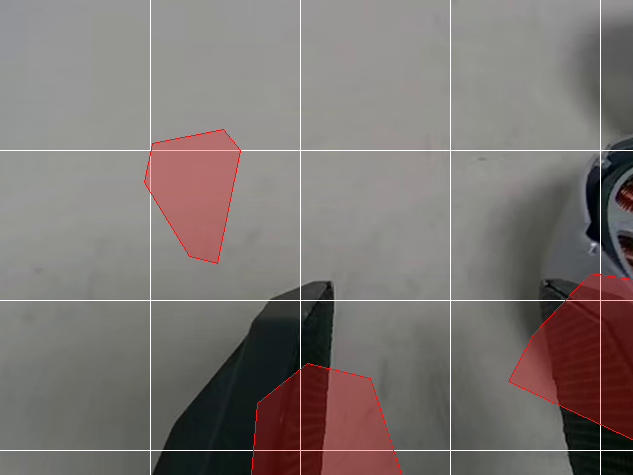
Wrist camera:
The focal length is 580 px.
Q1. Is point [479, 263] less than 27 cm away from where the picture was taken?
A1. yep

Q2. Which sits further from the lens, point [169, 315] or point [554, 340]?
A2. point [169, 315]

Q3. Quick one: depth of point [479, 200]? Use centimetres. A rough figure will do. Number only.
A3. 17

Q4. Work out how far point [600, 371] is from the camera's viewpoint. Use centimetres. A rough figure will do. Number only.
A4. 7

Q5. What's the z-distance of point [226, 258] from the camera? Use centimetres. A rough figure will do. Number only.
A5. 15

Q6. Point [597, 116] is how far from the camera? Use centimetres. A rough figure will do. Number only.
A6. 19

